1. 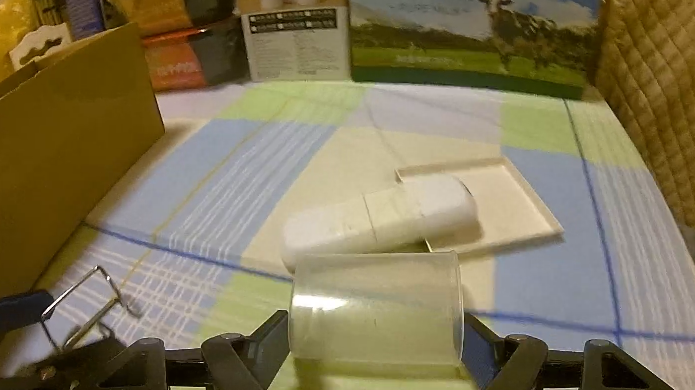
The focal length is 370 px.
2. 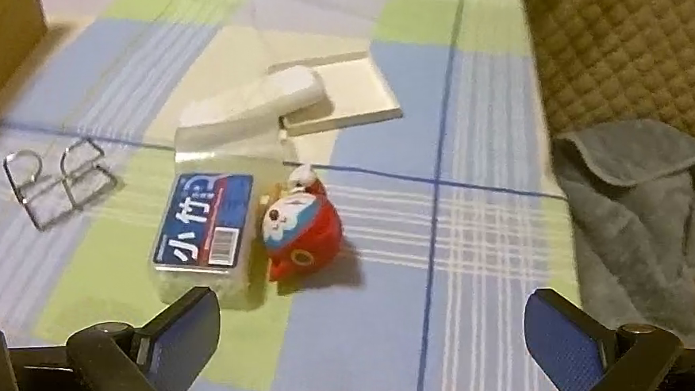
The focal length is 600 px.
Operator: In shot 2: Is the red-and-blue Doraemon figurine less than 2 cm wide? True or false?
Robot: False
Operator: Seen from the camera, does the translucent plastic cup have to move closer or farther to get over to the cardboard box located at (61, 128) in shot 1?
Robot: Farther
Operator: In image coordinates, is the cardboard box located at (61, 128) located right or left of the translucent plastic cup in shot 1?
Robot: Left
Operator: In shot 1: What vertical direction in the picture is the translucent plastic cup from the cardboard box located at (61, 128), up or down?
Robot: Down
